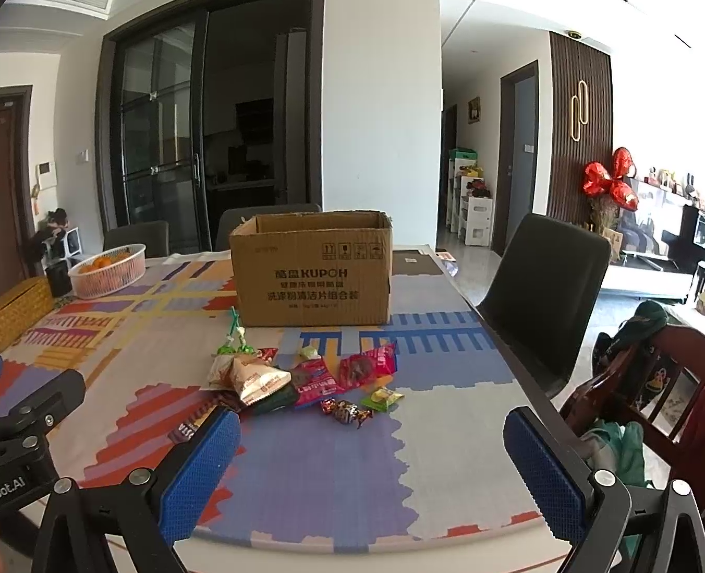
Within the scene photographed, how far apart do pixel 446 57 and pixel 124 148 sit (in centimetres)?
339.4

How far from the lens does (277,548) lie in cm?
17.4

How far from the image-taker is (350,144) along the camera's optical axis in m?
1.506

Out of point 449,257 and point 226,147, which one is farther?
point 226,147

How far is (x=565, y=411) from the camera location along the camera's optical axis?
14.50 inches

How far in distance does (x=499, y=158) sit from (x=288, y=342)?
142.94 inches

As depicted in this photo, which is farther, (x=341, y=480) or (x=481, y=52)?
(x=481, y=52)

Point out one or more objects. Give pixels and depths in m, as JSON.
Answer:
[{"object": "box", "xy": [312, 269], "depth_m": 0.451}]

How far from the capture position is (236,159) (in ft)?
11.682

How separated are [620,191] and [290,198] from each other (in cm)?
248.5

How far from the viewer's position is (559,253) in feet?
2.365

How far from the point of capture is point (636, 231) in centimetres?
218.9

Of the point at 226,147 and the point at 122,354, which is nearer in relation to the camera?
the point at 122,354

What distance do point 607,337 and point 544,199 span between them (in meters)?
2.320

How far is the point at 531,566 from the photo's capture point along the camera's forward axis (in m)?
0.139

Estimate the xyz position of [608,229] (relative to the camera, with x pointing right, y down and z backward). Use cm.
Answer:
(216.1, -54.5, -207.1)

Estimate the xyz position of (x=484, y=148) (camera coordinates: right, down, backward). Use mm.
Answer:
(1652, -1802, -3606)

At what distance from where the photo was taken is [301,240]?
1.421ft
